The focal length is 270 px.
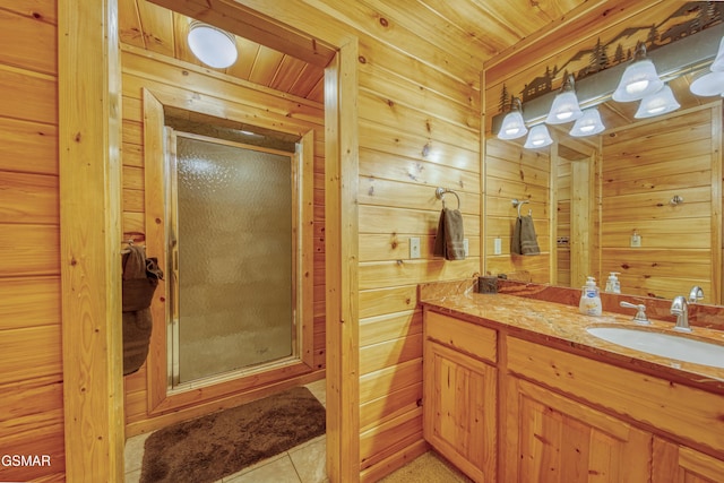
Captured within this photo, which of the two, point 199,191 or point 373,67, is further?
point 199,191

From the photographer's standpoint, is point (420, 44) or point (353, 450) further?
point (420, 44)

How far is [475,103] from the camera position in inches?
70.9

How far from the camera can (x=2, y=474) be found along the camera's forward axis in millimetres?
748

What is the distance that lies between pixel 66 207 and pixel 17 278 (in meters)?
0.23

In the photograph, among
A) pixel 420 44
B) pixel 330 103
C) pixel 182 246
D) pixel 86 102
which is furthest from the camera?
pixel 182 246

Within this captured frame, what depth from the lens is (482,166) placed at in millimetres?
1804

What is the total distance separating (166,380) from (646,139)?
301 cm

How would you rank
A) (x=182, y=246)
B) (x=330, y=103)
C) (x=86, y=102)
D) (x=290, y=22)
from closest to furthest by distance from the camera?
1. (x=86, y=102)
2. (x=290, y=22)
3. (x=330, y=103)
4. (x=182, y=246)

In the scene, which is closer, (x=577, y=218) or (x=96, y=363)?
(x=96, y=363)

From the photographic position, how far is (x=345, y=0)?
4.14ft

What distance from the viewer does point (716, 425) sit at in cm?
68

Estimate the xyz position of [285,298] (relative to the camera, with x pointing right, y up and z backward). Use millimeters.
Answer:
(-656, -486, -2293)

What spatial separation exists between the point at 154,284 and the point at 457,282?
1.63 metres

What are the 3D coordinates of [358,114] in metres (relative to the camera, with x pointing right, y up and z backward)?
(-0.02, 0.62, -1.31)

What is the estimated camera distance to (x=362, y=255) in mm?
1325

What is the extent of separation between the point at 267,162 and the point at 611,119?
86.8 inches

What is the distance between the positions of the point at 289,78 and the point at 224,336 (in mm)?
2002

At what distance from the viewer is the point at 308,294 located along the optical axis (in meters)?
2.28

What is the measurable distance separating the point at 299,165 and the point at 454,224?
1.40 meters

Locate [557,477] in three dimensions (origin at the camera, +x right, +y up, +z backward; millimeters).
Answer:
(719, -871, -983)

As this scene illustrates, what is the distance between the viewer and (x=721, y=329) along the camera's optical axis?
40.3 inches

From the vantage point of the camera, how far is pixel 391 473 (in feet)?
4.62
